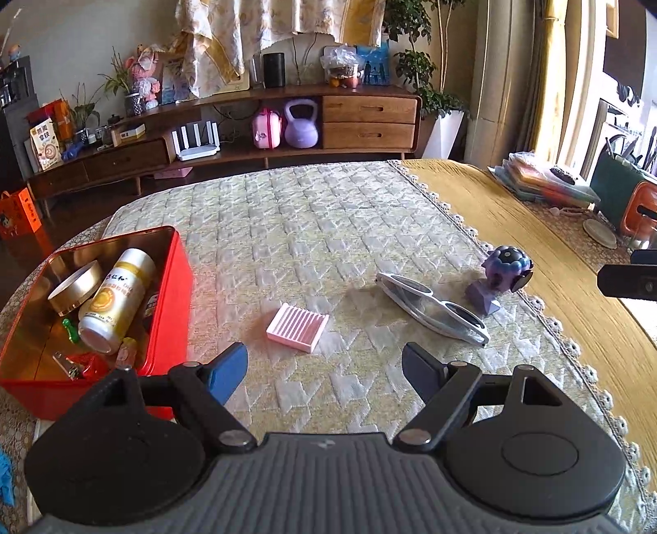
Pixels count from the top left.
Input: Which one is deeper in the image, the pink ridged block or the wooden sideboard? Reply in plain English.
Output: Farther: the wooden sideboard
Input: the pink ridged block how wide
Reply in plain English.
Output: Somewhere near 0.045 metres.
Input: How far away does the yellow-white bottle sit from the point where this was shot? Reply in plain English.
Output: That's 0.224 metres.
